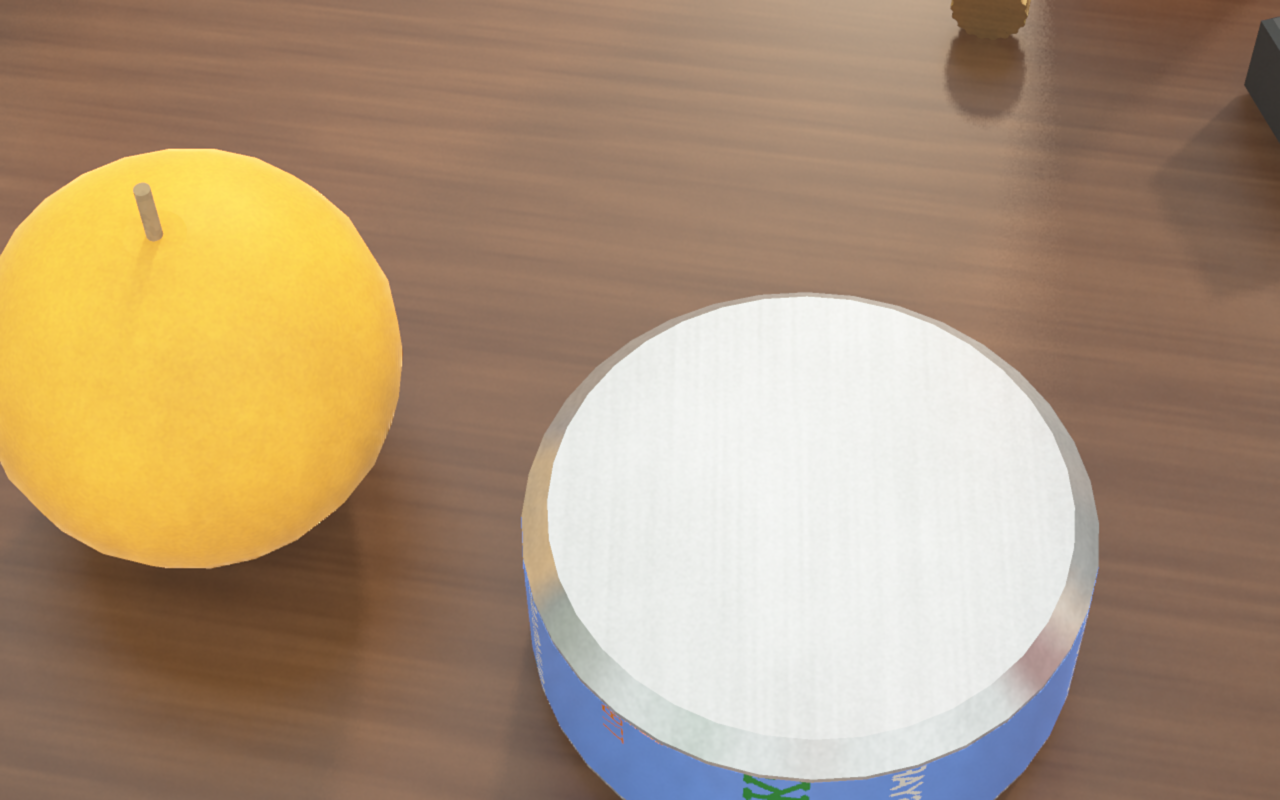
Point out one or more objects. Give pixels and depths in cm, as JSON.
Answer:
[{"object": "can", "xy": [807, 558], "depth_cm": 34.9}]

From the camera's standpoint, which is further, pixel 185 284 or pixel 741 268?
pixel 741 268

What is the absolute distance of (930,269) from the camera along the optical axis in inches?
16.69

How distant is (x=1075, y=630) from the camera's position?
0.345m

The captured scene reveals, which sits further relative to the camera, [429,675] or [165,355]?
[429,675]

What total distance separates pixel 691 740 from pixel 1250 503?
0.114m

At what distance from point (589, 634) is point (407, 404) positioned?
3.19 inches

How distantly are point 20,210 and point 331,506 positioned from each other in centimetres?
10.3

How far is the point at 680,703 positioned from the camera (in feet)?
1.101

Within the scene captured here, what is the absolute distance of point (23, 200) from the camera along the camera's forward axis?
437 millimetres

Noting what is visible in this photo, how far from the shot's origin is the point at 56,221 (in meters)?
0.360

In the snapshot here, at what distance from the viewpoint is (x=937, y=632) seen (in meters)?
0.341

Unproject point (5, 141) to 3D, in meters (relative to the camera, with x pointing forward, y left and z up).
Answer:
(0.446, 0.117, 0.048)

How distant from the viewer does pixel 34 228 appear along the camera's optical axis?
1.186ft

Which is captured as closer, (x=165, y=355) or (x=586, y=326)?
(x=165, y=355)

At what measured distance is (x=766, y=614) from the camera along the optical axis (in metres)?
0.343

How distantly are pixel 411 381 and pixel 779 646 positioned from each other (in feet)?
0.328

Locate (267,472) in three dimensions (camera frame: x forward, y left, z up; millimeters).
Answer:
(355, 55, -11)
